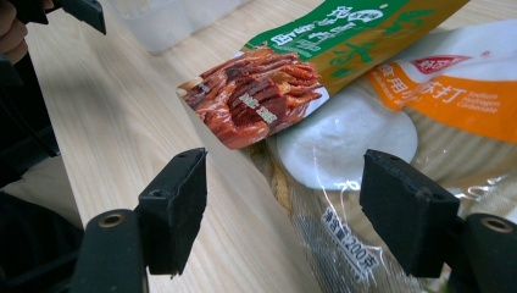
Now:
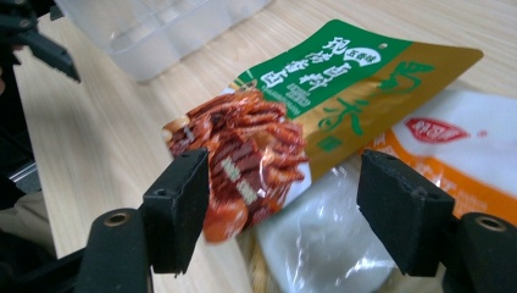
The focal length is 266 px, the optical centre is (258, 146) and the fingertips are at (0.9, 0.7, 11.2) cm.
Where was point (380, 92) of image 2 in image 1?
[386, 35]
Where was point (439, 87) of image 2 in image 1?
[441, 20]
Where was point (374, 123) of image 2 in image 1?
[382, 53]
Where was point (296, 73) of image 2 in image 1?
[305, 33]
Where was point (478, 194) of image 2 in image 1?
[487, 90]
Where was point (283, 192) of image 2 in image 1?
[302, 109]
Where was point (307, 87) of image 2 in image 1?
[316, 40]
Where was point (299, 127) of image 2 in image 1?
[311, 66]
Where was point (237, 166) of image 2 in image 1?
[255, 98]
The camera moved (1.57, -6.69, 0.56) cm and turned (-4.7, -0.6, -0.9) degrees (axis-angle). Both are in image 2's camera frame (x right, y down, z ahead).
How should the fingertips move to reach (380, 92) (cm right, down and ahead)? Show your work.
In image 1: (386, 35)
Lens distortion: small
Without the rotation = (386, 35) rotated by (4.7, 0.6, 0.9) degrees = (396, 10)
Parallax in y = 10 - 92 = -82 px
Pixels from centre = 10 - 146 = -136 px
Depth = (focal length × move down - pixels from centre × move ahead) / parallax = (266 × (-6.69) - (-136) × 0.56) / (-82) = (-1779.54 - (-76.16)) / (-82) = -1703.38 / (-82) = 20.8 cm
Right of the camera = (x - centre x) × depth / focal length = (380 - 258) × 20.8 / 266 = 9.5 cm
Down from the camera = (y - centre y) × depth / focal length = (92 - 146) × 20.8 / 266 = -4.2 cm
From the fingertips = (right, down, depth) - fingertips = (9.5, -4.2, 20.8) - (0.9, 0.7, 11.2) = (8.6, -4.9, 9.6) cm
Between the fingers? no
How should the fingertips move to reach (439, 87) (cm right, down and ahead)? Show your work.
In image 1: (441, 20)
Lens distortion: small
Without the rotation = (441, 20) rotated by (4.7, 0.6, 0.9) degrees = (456, -6)
Parallax in y = -6 - 87 = -93 px
Pixels from centre = -6 - 146 = -152 px
Depth = (focal length × move down - pixels from centre × move ahead) / parallax = (266 × (-6.69) - (-152) × 0.56) / (-93) = (-1779.54 - (-85.12)) / (-93) = -1694.42 / (-93) = 18.2 cm
Right of the camera = (x - centre x) × depth / focal length = (439 - 258) × 18.2 / 266 = 12.4 cm
Down from the camera = (y - centre y) × depth / focal length = (87 - 146) × 18.2 / 266 = -4.0 cm
From the fingertips = (right, down, depth) - fingertips = (12.4, -4.0, 18.2) - (0.9, 0.7, 11.2) = (11.5, -4.7, 7.0) cm
Between the fingers? no
